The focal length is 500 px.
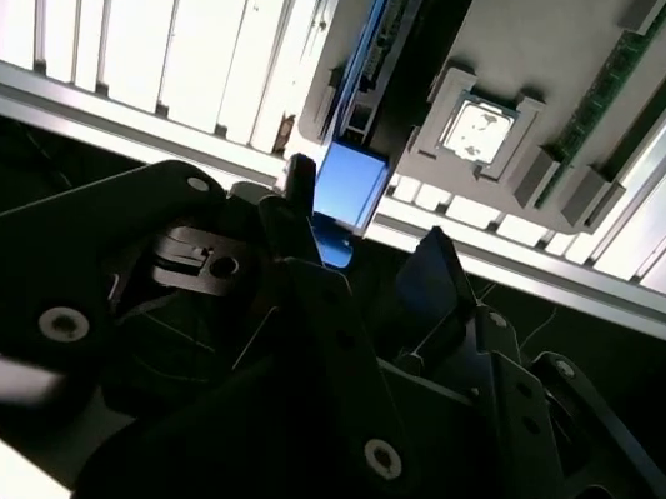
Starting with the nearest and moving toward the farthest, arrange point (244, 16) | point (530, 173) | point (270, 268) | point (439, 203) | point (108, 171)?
point (270, 268), point (244, 16), point (530, 173), point (439, 203), point (108, 171)

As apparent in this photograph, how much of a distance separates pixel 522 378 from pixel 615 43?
265 millimetres

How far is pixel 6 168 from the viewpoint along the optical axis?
1.263 meters

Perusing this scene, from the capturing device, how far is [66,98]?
31.9 centimetres

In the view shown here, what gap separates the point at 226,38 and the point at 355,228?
183 mm

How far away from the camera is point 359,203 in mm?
172

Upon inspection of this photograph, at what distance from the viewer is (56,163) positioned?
1.252 m

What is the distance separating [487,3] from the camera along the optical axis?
275mm

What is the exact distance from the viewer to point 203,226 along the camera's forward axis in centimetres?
10.8

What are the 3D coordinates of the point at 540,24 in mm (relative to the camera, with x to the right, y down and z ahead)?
(117, -127, 280)

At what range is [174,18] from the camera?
29.2 cm

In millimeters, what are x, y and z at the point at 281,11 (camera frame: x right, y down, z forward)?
(-30, -139, 288)

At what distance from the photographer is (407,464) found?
0.065m

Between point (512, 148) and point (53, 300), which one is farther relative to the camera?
point (512, 148)

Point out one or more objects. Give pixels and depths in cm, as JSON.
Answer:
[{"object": "disk", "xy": [349, 188], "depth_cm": 17.0}, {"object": "grey holder plate", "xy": [551, 33], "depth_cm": 28.2}, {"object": "memory stick", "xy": [621, 76], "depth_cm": 26.9}, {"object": "processor chip", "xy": [474, 128], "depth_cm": 29.8}]

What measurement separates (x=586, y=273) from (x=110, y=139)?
355 millimetres

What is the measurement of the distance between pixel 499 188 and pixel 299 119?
13.9 cm

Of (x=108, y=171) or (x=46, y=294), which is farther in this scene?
(x=108, y=171)
